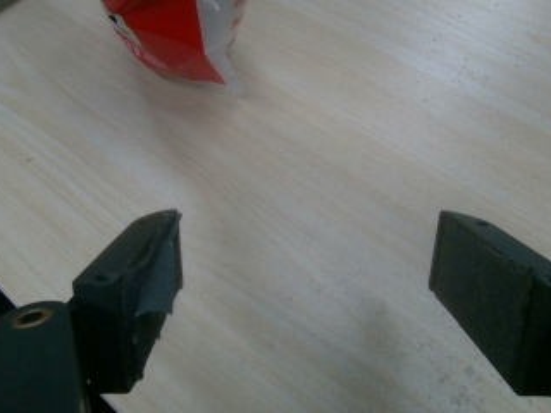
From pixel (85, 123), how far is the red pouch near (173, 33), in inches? Around 2.5in, point to point.
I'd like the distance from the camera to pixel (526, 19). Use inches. It's 8.4in away.
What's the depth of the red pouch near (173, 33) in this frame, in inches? Close to 5.3in.
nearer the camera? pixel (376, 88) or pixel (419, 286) It's pixel (419, 286).
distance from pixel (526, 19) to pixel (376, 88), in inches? approx 4.4in
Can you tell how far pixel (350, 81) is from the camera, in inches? Pixel (350, 81) sits about 7.3in away.
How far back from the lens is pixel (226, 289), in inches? That's 5.2in.
